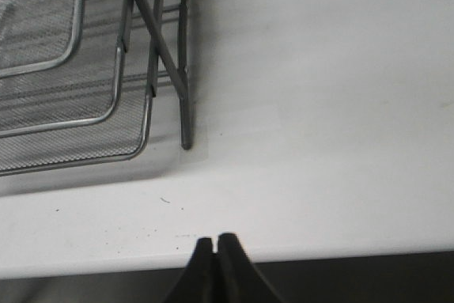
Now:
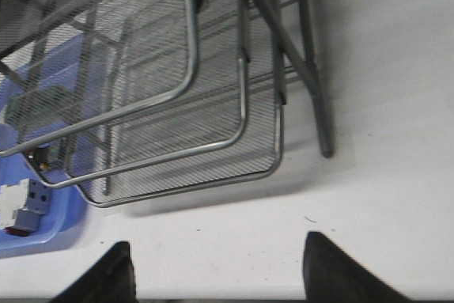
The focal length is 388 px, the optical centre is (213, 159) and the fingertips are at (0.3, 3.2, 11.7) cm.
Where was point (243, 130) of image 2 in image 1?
[113, 109]
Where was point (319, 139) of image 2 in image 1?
[181, 134]
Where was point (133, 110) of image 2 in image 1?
[7, 75]
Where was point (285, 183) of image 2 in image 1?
[148, 169]
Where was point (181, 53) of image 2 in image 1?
[64, 35]
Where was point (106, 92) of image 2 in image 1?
out of view
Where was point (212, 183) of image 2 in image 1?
[77, 162]
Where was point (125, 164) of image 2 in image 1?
out of view
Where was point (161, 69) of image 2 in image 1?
[41, 48]
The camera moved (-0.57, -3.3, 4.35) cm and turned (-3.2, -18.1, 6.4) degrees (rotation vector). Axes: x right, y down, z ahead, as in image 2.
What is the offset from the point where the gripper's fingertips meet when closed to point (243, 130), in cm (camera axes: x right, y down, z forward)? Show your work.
In image 1: (113, 109)
Lens distortion: small
Without the rotation = (113, 109) rotated by (3.2, 18.1, -6.4) degrees = (231, 93)
Parallax in y = 93 - 130 = -37 px
Pixels from centre = 93 - 159 = -66 px
Depth = (focal length × move down - pixels from centre × move ahead) / parallax = (388 × (-3.3) - (-66) × 4.35) / (-37) = (-1280.4 - (-287.1)) / (-37) = -993.3 / (-37) = 26.8 cm
Right of the camera = (x - centre x) × depth / focal length = (243 - 213) × 26.8 / 388 = 2.1 cm
Down from the camera = (y - centre y) × depth / focal length = (130 - 159) × 26.8 / 388 = -2.0 cm
From the fingertips = (right, down, depth) - fingertips = (2.1, -2.0, 26.8) - (0.3, 3.2, 11.7) = (1.8, -5.2, 15.1) cm
Would the fingertips close on that exact spot? no
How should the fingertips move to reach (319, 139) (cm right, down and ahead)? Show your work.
In image 1: (181, 134)
Lens distortion: small
Without the rotation = (181, 134) rotated by (3.2, 18.1, -6.4) degrees = (301, 108)
Parallax in y = 108 - 139 = -31 px
Pixels from centre = 108 - 159 = -51 px
Depth = (focal length × move down - pixels from centre × move ahead) / parallax = (388 × (-3.3) - (-51) × 4.35) / (-31) = (-1280.4 - (-221.85)) / (-31) = -1058.55 / (-31) = 34.1 cm
Right of the camera = (x - centre x) × depth / focal length = (319 - 213) × 34.1 / 388 = 9.3 cm
Down from the camera = (y - centre y) × depth / focal length = (139 - 159) × 34.1 / 388 = -1.8 cm
From the fingertips = (right, down, depth) - fingertips = (9.3, -1.8, 34.1) - (0.3, 3.2, 11.7) = (9.0, -5.0, 22.4) cm
Would the fingertips close on that exact spot? no
